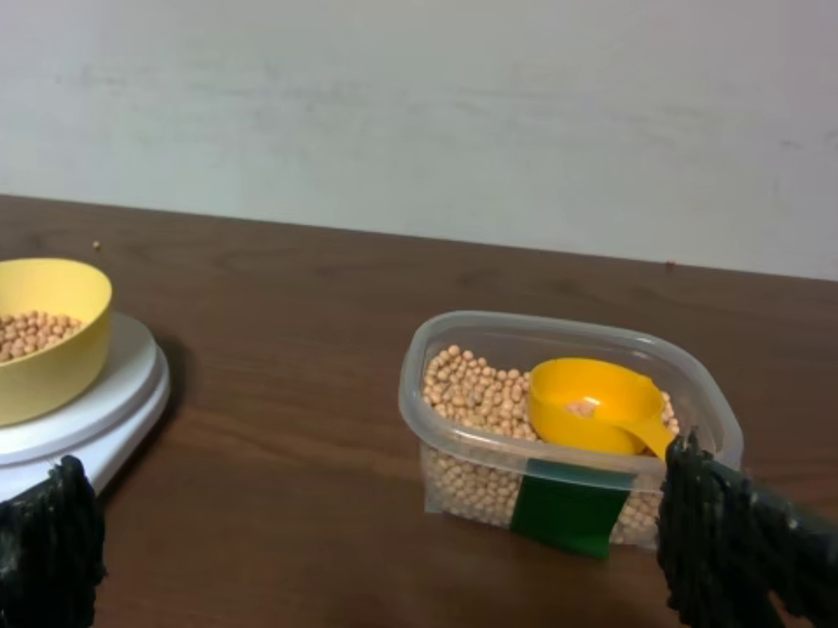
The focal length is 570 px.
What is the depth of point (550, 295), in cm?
51.9
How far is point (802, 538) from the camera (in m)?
0.068
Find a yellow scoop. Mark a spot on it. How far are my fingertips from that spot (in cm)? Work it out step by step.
Where the fingertips would meet: pixel (365, 519), depth: about 9.5 cm
Yellow scoop: pixel (594, 409), depth: about 29.4 cm
Forward = object depth - fingertip depth = 29.4 - 9.5 = 19.9 cm
Right of the fingertips: about 11.9 cm
Down from the fingertips: about 1.6 cm
Straight-line distance = sqrt(forward^2 + right^2 + down^2) = sqrt(19.9^2 + 11.9^2 + 1.6^2) = 23.2 cm
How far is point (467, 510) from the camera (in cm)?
29.0
